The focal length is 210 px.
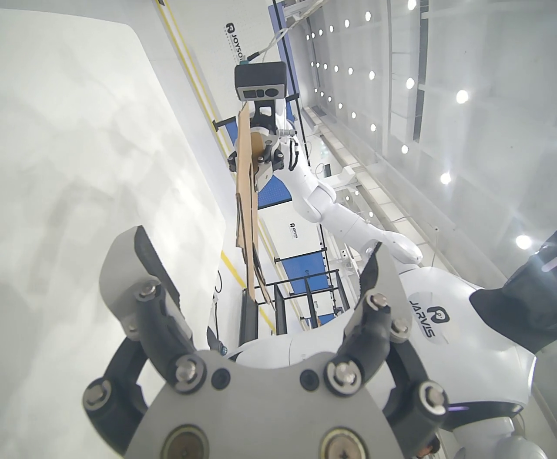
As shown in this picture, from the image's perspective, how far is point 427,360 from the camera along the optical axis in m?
0.33

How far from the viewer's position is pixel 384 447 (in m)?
0.04

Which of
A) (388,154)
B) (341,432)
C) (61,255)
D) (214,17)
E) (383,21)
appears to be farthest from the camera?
(388,154)

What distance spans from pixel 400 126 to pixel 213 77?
3.96 m

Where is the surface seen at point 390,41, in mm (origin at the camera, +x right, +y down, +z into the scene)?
(2368, -3644, 3658)

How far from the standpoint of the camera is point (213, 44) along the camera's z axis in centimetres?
228.7

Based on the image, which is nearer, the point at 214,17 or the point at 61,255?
the point at 61,255

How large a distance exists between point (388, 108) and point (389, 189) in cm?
186.3

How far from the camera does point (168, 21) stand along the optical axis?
2.08m

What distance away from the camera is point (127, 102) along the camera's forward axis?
0.38 metres

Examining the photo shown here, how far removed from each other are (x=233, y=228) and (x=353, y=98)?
5.27 m

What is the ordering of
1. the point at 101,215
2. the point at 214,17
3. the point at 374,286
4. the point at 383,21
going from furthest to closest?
the point at 383,21 > the point at 214,17 > the point at 101,215 > the point at 374,286

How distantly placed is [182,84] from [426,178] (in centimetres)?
460.7

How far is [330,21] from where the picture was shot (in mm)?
4796

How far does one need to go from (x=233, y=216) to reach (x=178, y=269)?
2.40 metres

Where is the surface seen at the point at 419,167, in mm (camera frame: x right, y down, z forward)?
(3174, -1360, 4177)

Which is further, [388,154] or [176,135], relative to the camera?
[388,154]

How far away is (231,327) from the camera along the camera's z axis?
1.95 metres

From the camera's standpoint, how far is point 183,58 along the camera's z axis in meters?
2.28

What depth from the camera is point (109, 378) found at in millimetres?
63

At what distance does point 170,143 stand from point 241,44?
262.6 cm

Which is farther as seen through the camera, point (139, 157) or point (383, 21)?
point (383, 21)

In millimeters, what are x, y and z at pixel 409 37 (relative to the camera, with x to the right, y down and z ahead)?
(2473, -3387, 3280)
